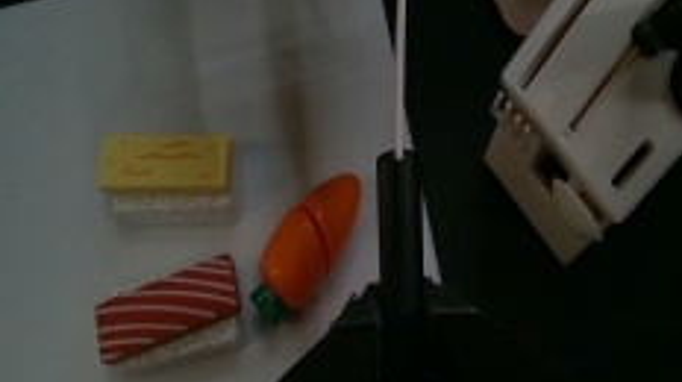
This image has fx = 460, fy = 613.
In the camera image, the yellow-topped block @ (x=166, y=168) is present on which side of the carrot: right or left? Left.
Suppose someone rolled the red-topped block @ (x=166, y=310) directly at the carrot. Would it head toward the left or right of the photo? Right.
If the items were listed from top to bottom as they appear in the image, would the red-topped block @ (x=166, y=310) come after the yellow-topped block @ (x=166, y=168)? Yes.
